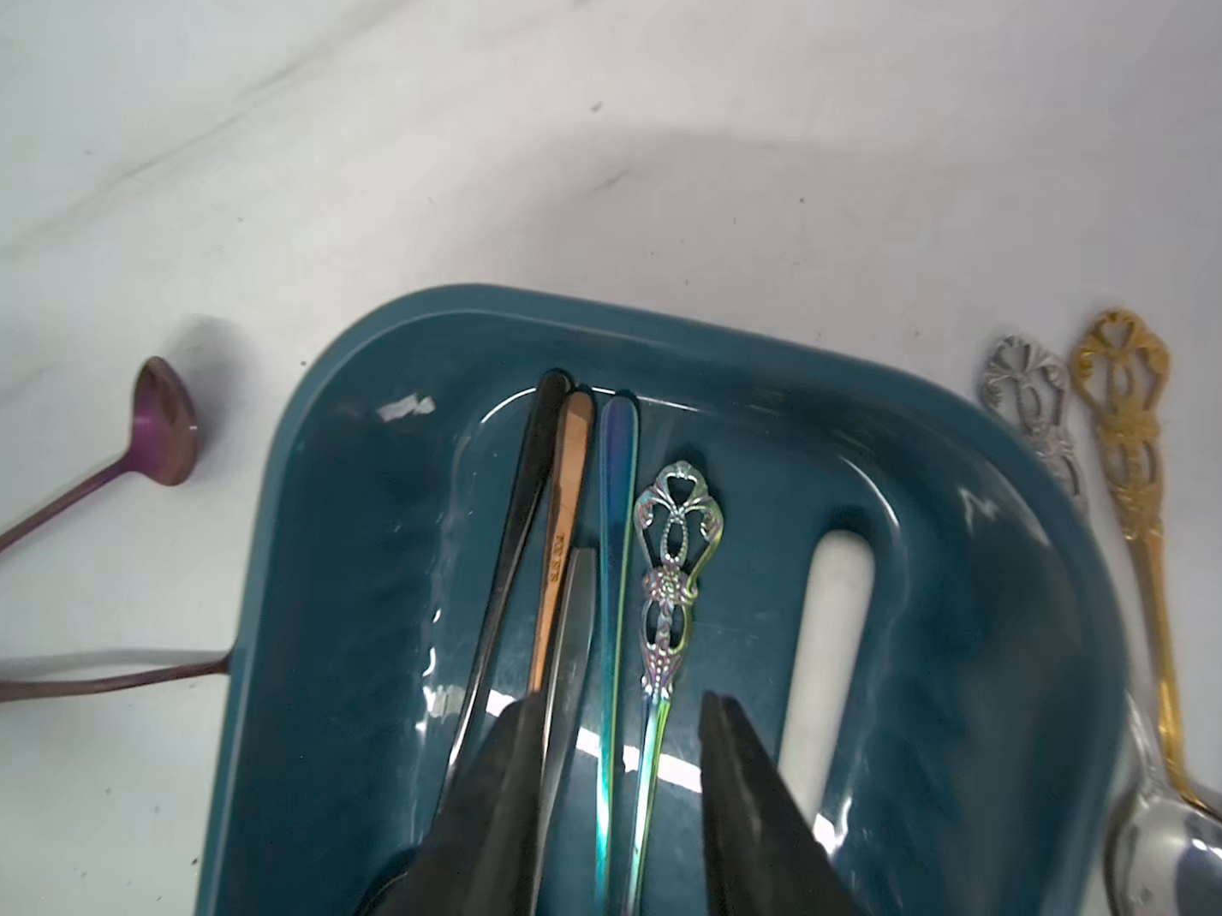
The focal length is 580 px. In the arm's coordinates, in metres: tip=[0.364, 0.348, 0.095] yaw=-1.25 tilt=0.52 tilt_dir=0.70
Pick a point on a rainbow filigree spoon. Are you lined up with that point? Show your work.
Rainbow filigree spoon: at (673, 565)
Going straight down, the gripper lands at: (675, 597)
Offset right in the image ≈ 0.000 m
Offset up in the image ≈ 0.009 m
Image right, in the arm's axes = (cos(yaw), sin(yaw)) = (cos(-1.25), sin(-1.25)) = (0.315, -0.949)
Image up, in the arm's axes = (-sin(yaw), cos(yaw)) = (0.949, 0.315)
Move = offset right × image right + offset up × image up = 0.000 × (0.315, -0.949) + 0.009 × (0.949, 0.315) = (0.009, 0.003) m
Target = tip + move = (0.364, 0.348) + (0.009, 0.003) = (0.373, 0.351) m
Distance to move = √(0.009² + 0.003²) = 0.009 m
Lined up (within 0.02 m)? 0.009 < 0.02, so yes
